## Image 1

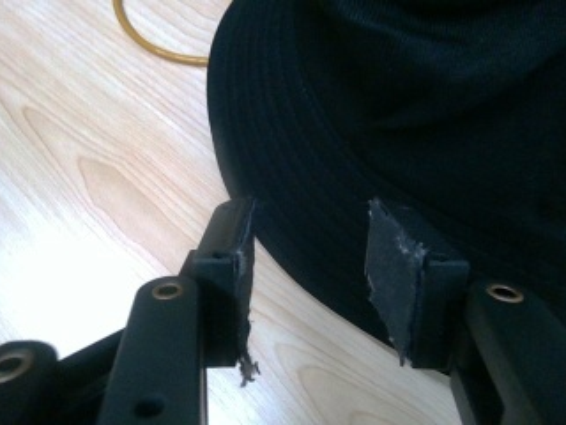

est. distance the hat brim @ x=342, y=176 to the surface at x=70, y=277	154 mm
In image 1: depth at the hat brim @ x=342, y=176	184 mm
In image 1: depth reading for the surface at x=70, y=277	205 mm
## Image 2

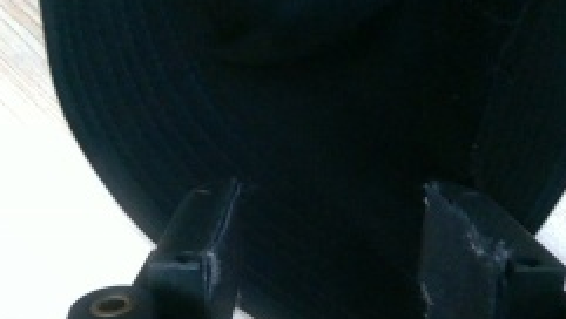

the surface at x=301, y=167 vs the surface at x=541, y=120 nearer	The surface at x=301, y=167
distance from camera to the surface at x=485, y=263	76 mm
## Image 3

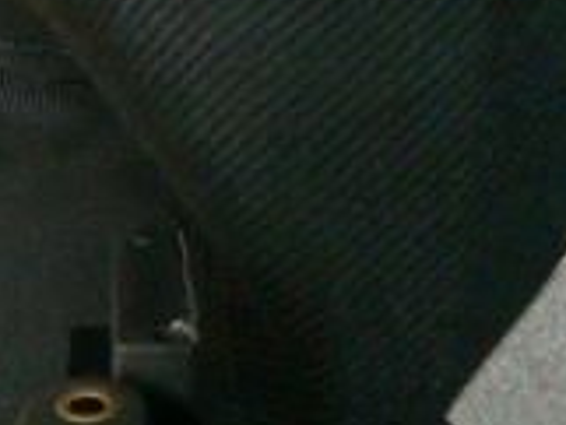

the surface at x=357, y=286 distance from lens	66 mm
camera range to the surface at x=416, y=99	64 mm
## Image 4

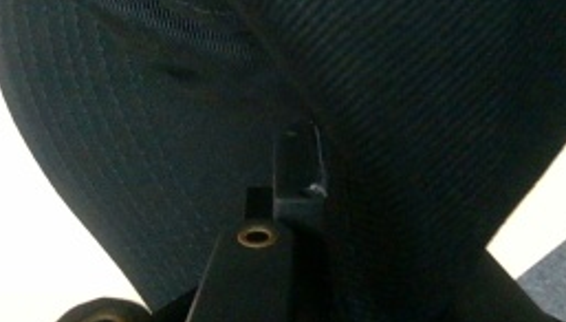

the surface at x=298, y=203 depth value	84 mm
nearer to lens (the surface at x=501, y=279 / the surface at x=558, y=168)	The surface at x=501, y=279
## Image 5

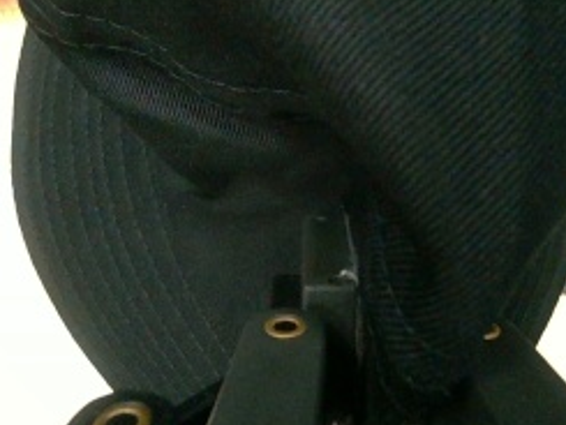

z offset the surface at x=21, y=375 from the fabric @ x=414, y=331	310 mm
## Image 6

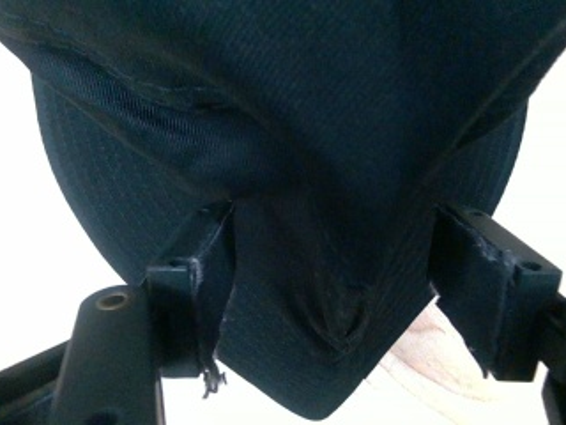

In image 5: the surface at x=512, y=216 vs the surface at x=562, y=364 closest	The surface at x=512, y=216
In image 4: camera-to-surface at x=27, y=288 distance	271 mm
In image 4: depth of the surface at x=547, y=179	303 mm
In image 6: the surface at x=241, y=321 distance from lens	171 mm
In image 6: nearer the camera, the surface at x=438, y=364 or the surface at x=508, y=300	The surface at x=508, y=300
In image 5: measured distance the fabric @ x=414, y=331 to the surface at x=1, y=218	407 mm
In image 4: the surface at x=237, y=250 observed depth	74 mm
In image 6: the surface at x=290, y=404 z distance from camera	180 mm
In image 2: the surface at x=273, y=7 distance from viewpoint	127 mm
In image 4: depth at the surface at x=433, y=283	71 mm
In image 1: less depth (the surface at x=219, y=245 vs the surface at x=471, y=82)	The surface at x=219, y=245
